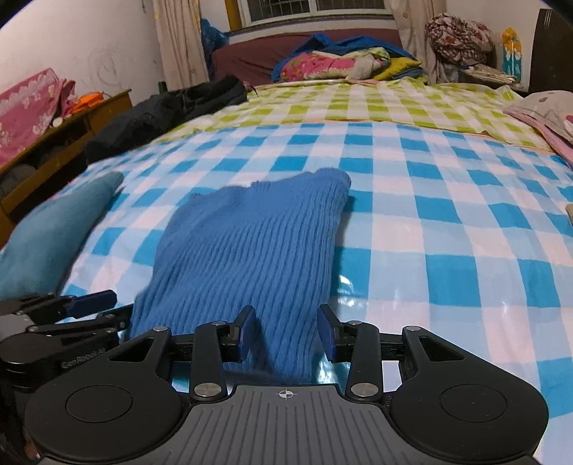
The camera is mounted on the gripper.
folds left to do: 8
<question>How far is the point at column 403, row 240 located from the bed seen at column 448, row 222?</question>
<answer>Around 7 centimeters.</answer>
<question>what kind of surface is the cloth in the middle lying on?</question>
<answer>It's lying on a blue and white checked sheet.</answer>
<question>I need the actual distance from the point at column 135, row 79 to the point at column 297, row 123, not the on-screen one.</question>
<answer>roughly 209 centimeters</answer>
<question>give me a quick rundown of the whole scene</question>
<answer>A dark blue cloth is spread out on a checked sheet, with black gripper parts along the bottom of the view. More fabric is piled at the far end, in front of a window and curtains. There's also a wooden piece of furniture with pinkish-red fabric on the left.</answer>
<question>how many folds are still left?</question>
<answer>There are 8 folds left to do.</answer>
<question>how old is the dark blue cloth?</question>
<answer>Can't tell its age from the photo.</answer>
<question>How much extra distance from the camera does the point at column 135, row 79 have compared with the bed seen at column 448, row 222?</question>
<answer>Depth difference is 143 centimeters.</answer>
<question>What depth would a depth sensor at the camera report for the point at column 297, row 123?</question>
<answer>I'd estimate 60 centimeters.</answer>
